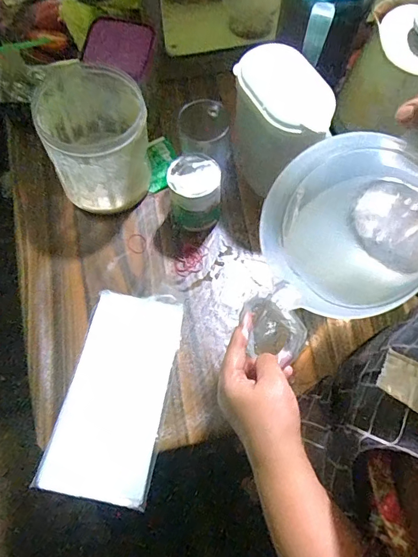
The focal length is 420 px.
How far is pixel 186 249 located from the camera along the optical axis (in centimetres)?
64.0

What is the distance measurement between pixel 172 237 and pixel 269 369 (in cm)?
34.2

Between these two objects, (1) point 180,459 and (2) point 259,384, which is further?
(1) point 180,459

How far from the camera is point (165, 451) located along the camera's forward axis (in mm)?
530

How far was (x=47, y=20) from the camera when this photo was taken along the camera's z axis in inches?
28.37

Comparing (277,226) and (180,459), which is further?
(180,459)

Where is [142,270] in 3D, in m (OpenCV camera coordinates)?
(-0.099, -0.012, 0.621)

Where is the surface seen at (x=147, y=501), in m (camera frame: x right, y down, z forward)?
(-0.074, 0.270, 0.506)

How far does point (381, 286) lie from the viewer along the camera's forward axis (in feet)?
1.584

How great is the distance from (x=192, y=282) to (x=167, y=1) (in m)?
0.491

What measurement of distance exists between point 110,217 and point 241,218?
20.6 centimetres

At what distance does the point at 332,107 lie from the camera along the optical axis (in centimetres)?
52.0

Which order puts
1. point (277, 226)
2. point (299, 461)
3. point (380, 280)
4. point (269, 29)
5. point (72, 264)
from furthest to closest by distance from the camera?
1. point (269, 29)
2. point (72, 264)
3. point (380, 280)
4. point (277, 226)
5. point (299, 461)

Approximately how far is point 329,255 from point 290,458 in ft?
0.785

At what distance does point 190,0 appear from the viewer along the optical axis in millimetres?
718

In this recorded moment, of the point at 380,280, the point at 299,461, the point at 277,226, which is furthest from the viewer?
the point at 380,280

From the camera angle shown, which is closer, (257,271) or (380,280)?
(380,280)

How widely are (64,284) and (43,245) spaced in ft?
0.214

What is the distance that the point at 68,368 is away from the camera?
57.2cm

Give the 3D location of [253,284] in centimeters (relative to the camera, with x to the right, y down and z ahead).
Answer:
(6.6, 0.8, 62.3)

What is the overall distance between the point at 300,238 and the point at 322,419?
196 mm

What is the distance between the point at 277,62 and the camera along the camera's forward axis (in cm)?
52.9

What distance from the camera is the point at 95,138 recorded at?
0.656 metres
